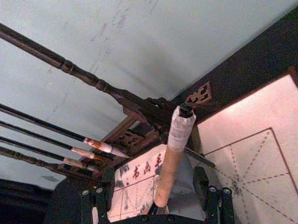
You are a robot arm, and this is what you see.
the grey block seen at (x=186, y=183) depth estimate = 20 centimeters.
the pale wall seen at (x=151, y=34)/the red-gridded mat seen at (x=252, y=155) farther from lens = The pale wall.
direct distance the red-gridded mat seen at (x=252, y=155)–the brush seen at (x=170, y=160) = 12 centimeters.
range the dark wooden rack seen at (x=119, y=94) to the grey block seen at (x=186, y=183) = 12 centimeters.
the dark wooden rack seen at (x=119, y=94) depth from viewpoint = 23 centimeters.
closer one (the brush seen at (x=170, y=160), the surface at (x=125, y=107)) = The brush seen at (x=170, y=160).
